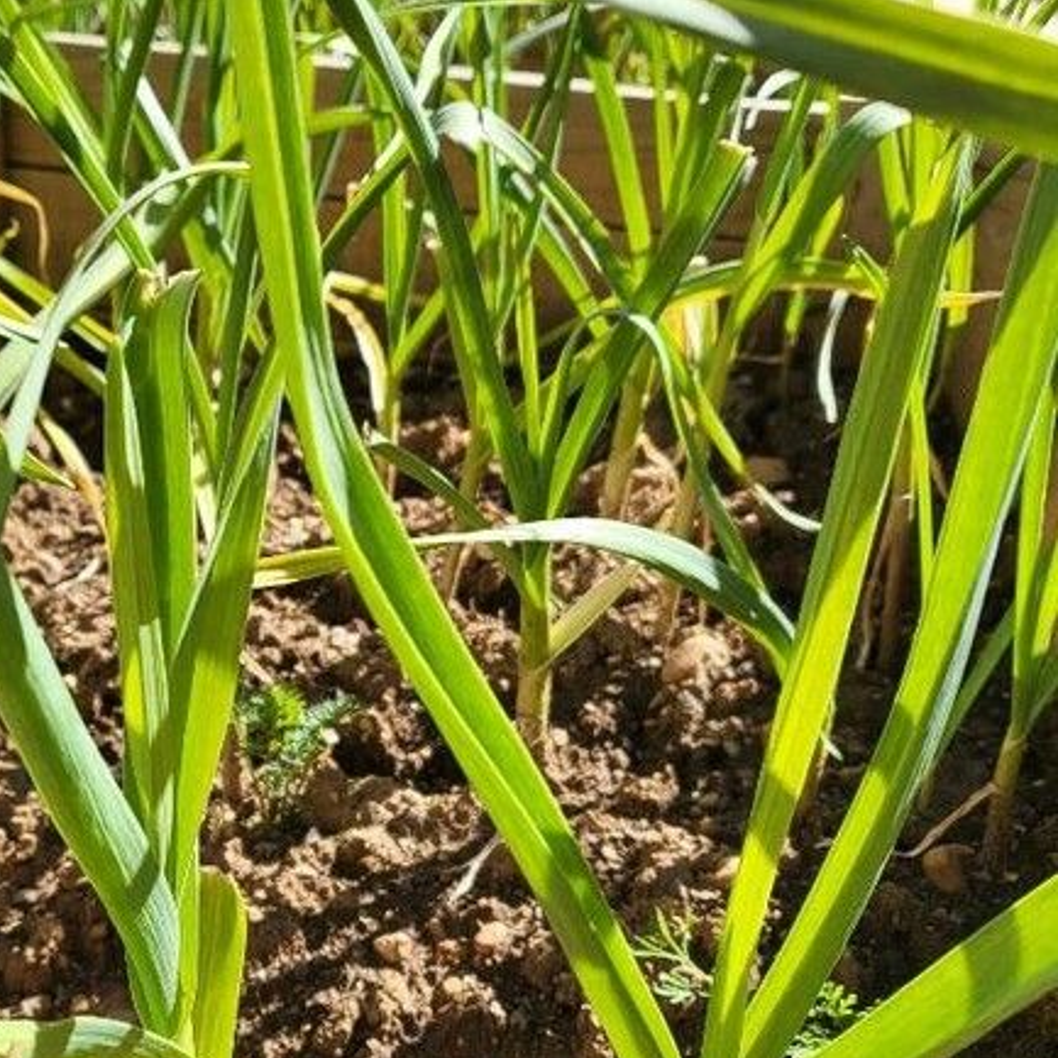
Q: How far is the small green weed @ <697, 985> from me, looking through this camera? I need it in cm.
A: 87.7 centimetres
Q: What's the distance from my viewpoint to the spot at <885, 397>? I need it in cm.
A: 68.8 centimetres
Q: I need to know if the spot at <502, 201> is closer than 51 centimetres to the camera. Return a boolean.
A: false
Q: I'd like to know the distance between the spot at <64, 590> and the small green weed @ <697, 985>. I need it in cm.
A: 34.3 centimetres
Q: Depth to the spot at <98, 834>, please. I need it in cm.
A: 67.2 centimetres
Q: So how far away from us is the spot at <64, 590> in this picture? I need it in cm.
A: 111.6 centimetres
Q: The spot at <502, 201> and the spot at <885, 397>: distance? I need it in cm.
A: 31.1 centimetres
